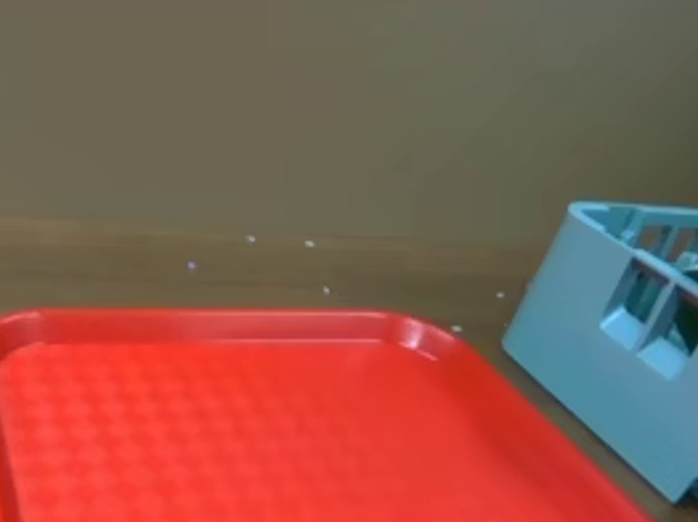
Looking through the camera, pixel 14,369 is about 41.5 cm away.
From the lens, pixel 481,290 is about 67.2 cm away.
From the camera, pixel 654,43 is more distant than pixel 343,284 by 12.1 cm.
